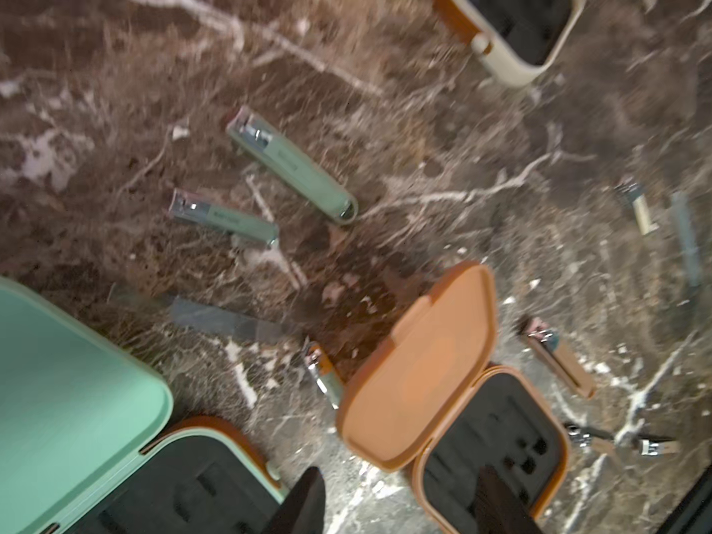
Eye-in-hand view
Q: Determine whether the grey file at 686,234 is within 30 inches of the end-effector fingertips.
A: yes
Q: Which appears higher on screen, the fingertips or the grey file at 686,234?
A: the grey file at 686,234
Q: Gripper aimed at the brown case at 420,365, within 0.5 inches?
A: no
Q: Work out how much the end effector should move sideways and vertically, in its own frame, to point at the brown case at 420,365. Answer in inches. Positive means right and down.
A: 0.4, 0.9
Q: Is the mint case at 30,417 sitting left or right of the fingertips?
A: left
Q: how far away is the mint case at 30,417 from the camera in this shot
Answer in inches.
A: 5.4
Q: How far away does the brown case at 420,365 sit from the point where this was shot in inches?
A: 6.8
